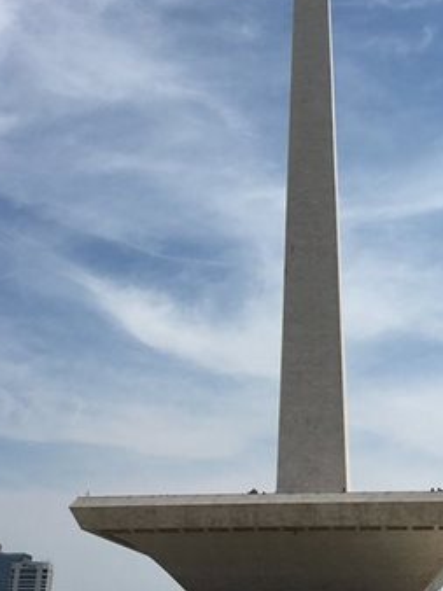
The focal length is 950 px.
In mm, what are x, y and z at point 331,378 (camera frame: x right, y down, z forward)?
(4168, 3124, 35623)

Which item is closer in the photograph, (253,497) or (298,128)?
(253,497)

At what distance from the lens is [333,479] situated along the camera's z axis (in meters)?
34.2

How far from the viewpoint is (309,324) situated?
36.5 meters

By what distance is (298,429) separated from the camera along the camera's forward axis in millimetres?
35231

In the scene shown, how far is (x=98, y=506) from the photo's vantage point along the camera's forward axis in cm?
3225

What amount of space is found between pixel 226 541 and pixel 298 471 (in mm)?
4065

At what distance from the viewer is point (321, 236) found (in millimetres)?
37812

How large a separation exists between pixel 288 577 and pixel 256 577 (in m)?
1.17

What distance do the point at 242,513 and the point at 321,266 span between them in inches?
434

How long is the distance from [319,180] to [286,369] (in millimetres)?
8090

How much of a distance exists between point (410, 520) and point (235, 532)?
576 cm

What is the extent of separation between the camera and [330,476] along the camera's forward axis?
34.3 metres

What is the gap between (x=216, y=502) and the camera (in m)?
30.9

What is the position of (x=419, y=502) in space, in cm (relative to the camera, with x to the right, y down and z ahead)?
(620, 648, 2960)

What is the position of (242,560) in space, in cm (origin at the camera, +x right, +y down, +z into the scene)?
(75, 914, 3316)

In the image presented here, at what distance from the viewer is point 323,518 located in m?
30.0

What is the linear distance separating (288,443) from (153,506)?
608cm

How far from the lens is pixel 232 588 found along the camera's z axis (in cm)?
3459

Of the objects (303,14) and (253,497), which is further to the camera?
(303,14)
